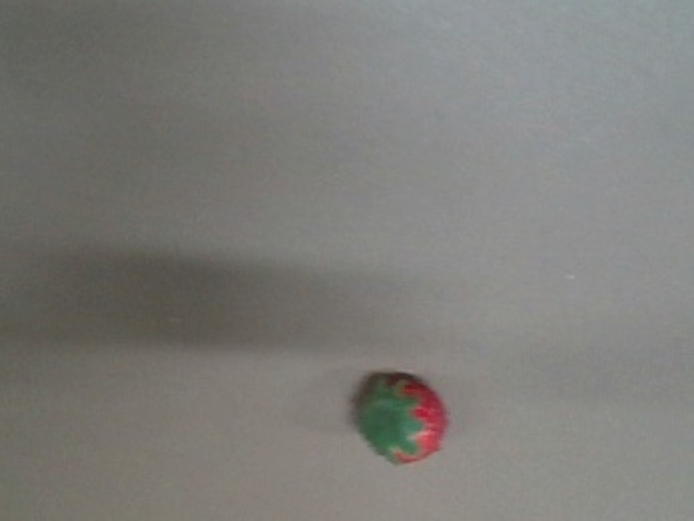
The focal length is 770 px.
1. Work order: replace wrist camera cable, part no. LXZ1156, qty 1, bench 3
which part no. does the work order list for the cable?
The part number is LXZ1156.
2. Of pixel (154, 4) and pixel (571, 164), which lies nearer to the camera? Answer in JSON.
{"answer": "pixel (154, 4)"}
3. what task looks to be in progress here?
Unclear, possibly picking up the strawberry.
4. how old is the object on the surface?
Can't tell from a photo.
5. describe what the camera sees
A small red and green strawberry-like object sits on a plain grey surface with a soft dark shadow nearby.
